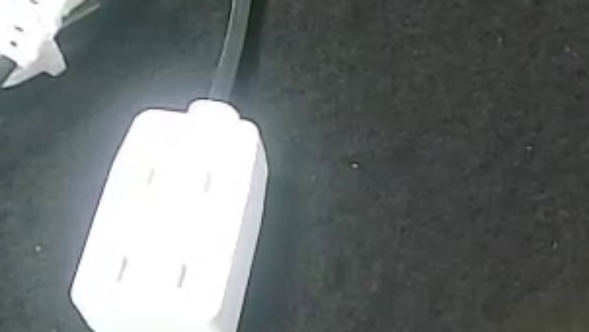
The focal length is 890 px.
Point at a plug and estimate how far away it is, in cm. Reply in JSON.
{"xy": [162, 276], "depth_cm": 17.3}
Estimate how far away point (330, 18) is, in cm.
22.4
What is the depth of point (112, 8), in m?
0.22
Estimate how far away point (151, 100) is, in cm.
21.2
